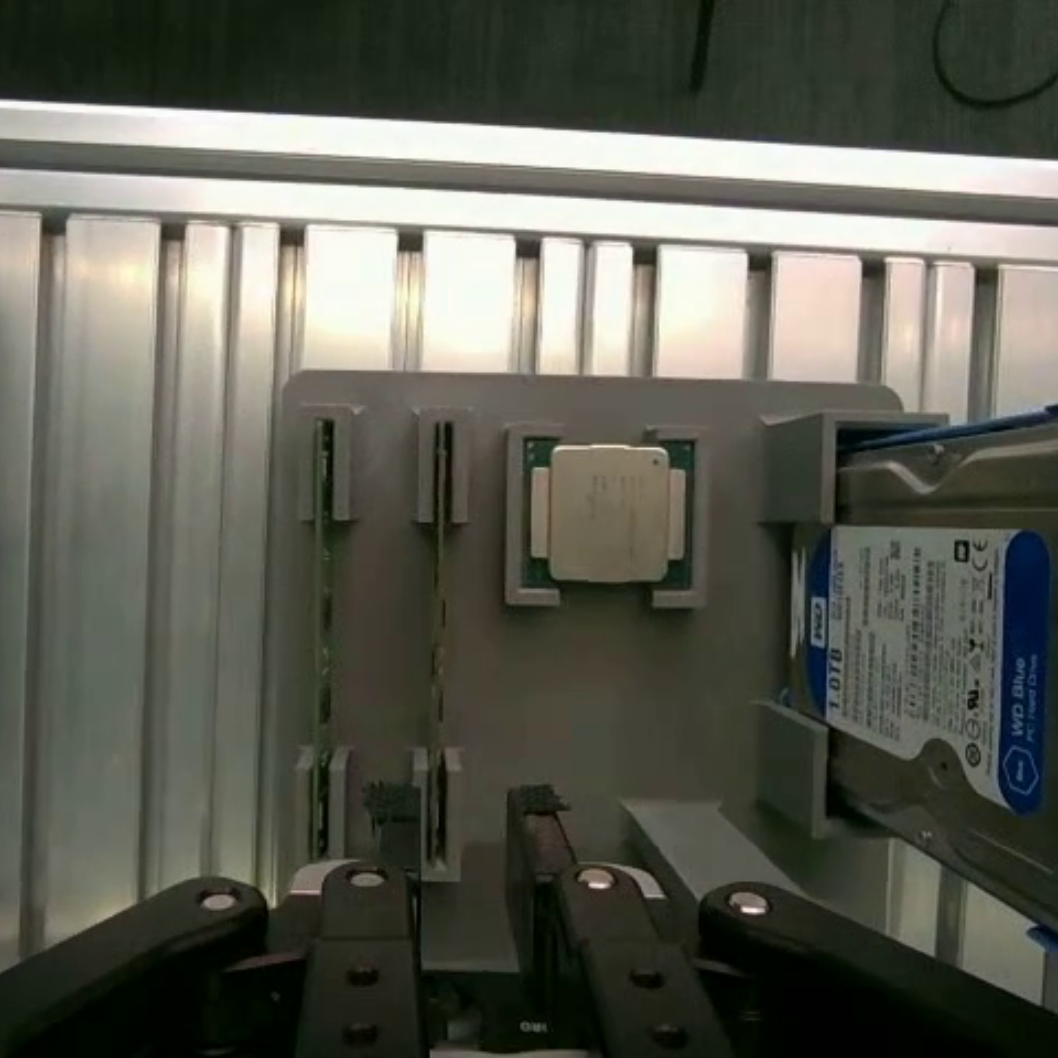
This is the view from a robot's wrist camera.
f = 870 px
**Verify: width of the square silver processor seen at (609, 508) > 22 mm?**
yes

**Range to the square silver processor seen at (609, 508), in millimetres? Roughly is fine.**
274 mm

